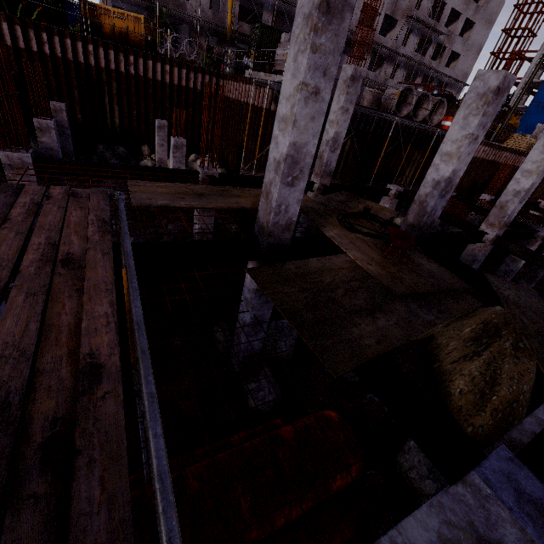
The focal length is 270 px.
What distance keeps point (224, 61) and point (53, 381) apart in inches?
1385

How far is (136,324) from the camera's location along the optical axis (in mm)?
1641

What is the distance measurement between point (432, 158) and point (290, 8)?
2578 cm

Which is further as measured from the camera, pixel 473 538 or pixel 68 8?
pixel 68 8

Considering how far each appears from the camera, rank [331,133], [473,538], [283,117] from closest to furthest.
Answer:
[473,538], [283,117], [331,133]

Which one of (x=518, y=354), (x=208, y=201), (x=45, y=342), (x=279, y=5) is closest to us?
(x=45, y=342)

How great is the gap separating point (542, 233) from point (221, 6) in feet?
115

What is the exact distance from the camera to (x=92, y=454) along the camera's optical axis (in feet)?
3.36

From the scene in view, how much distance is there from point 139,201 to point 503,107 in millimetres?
34864

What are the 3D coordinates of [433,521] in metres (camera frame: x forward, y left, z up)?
(2.90, -1.72, -2.66)

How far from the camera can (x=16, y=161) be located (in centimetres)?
693

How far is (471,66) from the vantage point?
4734 centimetres

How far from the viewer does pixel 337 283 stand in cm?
504

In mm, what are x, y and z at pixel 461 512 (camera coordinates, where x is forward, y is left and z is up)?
(2633, -1831, -2333)

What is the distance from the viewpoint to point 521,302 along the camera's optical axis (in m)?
6.00

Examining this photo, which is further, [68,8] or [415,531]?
[68,8]

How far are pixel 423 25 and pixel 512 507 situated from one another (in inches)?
2195

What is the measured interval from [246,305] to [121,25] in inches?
779

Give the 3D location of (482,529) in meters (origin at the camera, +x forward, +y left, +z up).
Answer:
(2.48, -1.92, -2.34)

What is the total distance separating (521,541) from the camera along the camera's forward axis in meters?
2.23

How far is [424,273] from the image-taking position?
6059 mm

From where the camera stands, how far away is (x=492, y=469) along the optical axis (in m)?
2.55
